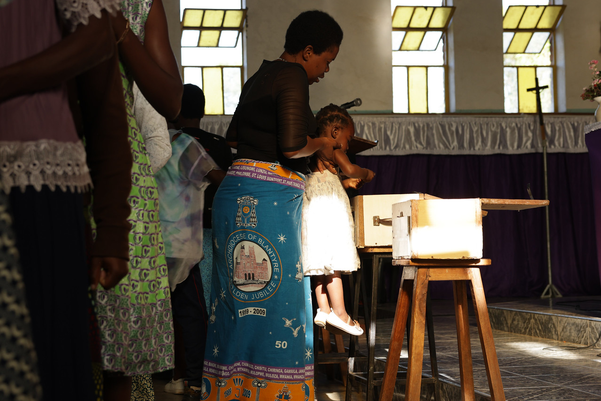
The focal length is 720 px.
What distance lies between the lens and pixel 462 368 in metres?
2.82

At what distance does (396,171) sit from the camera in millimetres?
9034

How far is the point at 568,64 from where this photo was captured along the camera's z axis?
32.2 ft

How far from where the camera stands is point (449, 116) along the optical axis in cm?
919

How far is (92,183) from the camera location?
127cm

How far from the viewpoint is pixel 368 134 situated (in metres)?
8.95

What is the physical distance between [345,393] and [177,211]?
4.20 feet

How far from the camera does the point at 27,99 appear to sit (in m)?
1.05

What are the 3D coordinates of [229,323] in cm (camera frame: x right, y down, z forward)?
(-30, 52, 300)

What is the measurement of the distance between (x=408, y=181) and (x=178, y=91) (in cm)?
737

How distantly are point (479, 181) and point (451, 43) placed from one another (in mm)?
1855

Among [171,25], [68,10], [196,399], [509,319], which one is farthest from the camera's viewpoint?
[171,25]

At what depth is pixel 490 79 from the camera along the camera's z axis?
31.3ft

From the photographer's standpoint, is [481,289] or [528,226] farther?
[528,226]

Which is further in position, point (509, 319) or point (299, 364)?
point (509, 319)

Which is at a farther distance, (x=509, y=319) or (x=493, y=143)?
(x=493, y=143)

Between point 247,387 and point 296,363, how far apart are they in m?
0.23

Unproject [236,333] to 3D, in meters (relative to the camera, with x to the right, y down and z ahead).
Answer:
(-0.27, 0.55, 2.98)

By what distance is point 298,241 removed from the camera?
304 centimetres

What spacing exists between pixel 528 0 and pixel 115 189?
381 inches

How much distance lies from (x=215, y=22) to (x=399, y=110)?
2.63 metres

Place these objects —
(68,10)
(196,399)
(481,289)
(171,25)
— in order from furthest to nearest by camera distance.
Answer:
(171,25) > (196,399) > (481,289) > (68,10)

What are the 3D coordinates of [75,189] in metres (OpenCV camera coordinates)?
(-0.34, -0.02, 1.07)
